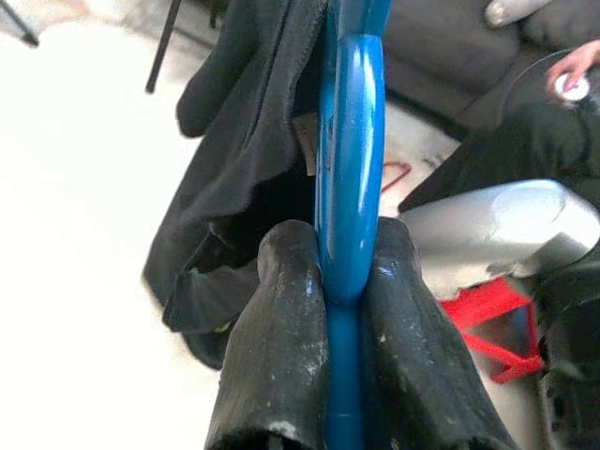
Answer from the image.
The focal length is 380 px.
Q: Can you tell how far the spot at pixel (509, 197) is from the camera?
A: Close to 32.1 cm.
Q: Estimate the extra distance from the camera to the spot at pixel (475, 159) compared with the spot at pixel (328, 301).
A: By about 62.2 cm.
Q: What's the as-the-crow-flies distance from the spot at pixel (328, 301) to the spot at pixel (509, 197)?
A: Just about 30.8 cm.
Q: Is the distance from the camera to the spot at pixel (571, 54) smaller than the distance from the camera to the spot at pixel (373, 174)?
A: no
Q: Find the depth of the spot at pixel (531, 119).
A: Estimated at 60.1 cm.
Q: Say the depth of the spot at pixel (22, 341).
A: I'd say 66.5 cm.
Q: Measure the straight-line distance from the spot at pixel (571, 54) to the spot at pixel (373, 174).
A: It comes to 75.1 cm.
